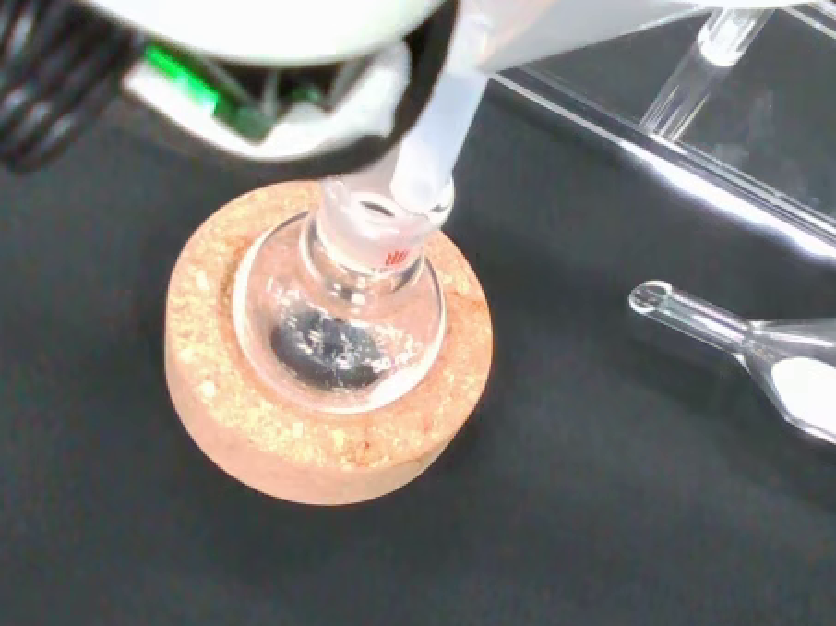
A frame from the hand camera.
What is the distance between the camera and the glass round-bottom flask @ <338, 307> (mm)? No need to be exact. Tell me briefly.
Maybe 257 millimeters.
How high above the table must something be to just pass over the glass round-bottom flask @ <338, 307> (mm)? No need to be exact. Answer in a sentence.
Its top is 93 millimeters up.
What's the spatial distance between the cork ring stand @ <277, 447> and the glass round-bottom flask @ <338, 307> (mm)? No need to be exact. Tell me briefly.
Roughly 36 millimeters.
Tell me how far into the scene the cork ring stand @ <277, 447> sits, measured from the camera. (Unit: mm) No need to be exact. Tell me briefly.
263 millimeters or so.
